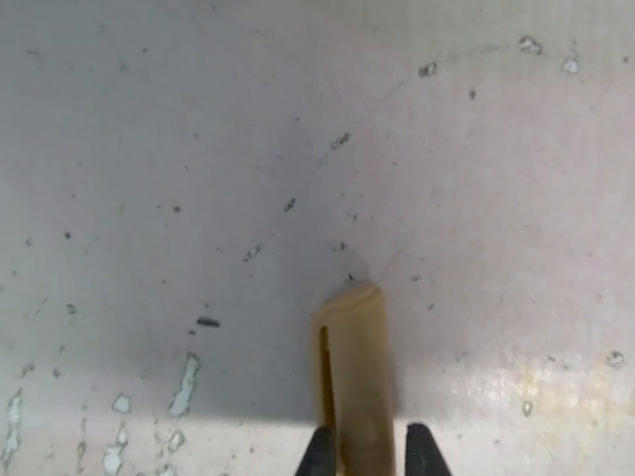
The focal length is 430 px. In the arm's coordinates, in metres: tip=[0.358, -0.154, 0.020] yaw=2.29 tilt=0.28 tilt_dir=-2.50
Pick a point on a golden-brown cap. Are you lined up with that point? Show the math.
Golden-brown cap: pixel (354, 354)
Spot straight below the gripper: (370, 432)
Error right in the image: about -0.003 m
Error up in the image: about 0.017 m
Image right, in the arm's axes = (cos(yaw), sin(yaw)) = (cos(2.29), sin(2.29)) = (-0.659, 0.752)
Image up, in the arm's axes = (-sin(yaw), cos(yaw)) = (-0.752, -0.659)
Move = error right * image right + error up * image up = -0.003 * (-0.659, 0.752) + 0.017 * (-0.752, -0.659) = (-0.011, -0.013) m
Goal = tip + move = (0.358, -0.154) + (-0.011, -0.013) = (0.347, -0.167) m
Distance to move = sqrt((-0.011)^2 + (-0.013)^2) = 0.017 m
Lined up (within 0.02 m)? 0.017 < 0.02, so yes
